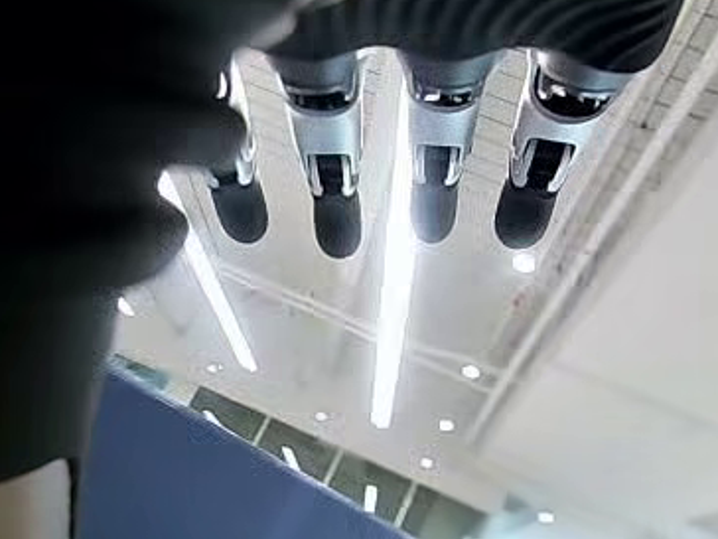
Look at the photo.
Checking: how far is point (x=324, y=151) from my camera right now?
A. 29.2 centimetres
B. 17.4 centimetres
B. 17.4 centimetres
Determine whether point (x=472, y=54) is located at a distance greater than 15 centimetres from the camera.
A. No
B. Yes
A. No
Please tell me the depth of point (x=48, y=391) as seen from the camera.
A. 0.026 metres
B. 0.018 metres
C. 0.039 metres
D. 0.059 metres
D. 0.059 metres
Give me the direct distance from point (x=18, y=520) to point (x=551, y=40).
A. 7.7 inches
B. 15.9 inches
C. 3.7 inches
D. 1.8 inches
C. 3.7 inches
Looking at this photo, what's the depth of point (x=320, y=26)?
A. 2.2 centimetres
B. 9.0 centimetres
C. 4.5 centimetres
B. 9.0 centimetres
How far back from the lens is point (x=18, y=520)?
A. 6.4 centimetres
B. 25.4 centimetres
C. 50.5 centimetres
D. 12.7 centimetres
A. 6.4 centimetres
